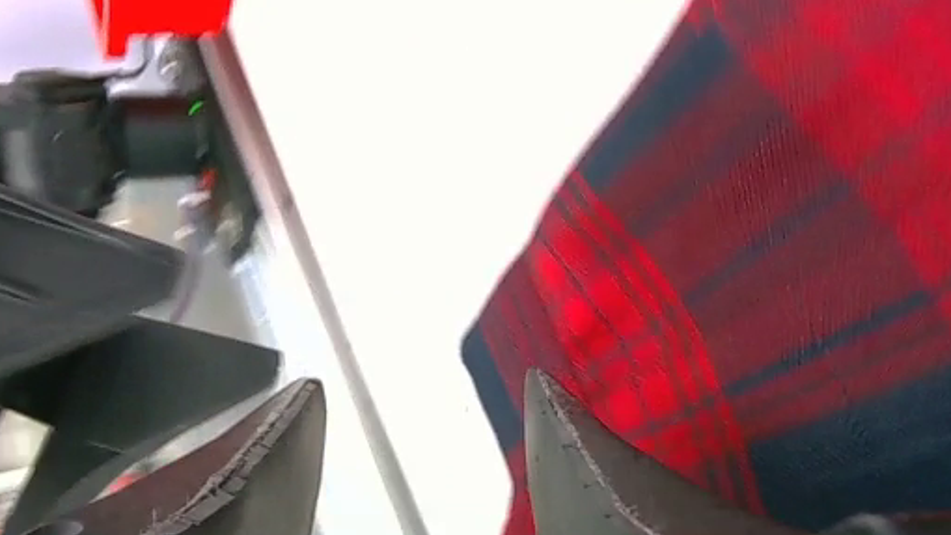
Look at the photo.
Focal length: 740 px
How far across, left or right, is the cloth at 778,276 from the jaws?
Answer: That's 8 cm right.
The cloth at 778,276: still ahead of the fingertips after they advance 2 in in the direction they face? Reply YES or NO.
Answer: NO
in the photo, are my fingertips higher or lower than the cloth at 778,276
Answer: The fingertips are lower in the photo.
